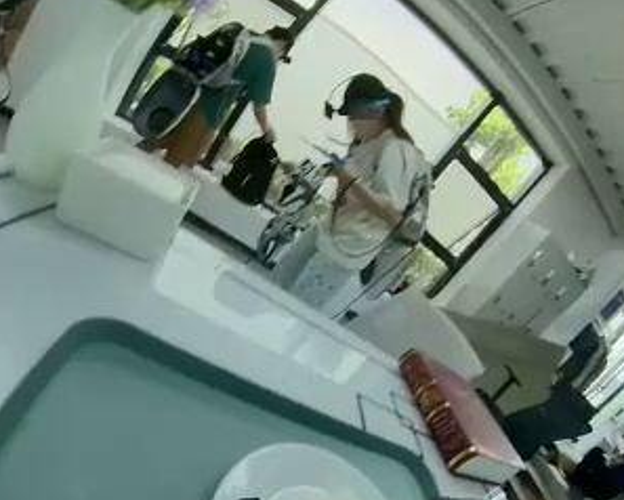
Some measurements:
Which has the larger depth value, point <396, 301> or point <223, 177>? point <223, 177>
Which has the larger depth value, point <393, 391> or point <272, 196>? point <272, 196>
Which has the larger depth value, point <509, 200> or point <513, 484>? point <509, 200>
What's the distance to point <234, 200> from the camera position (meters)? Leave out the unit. 2.70
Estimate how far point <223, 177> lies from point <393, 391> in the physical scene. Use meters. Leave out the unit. 2.51
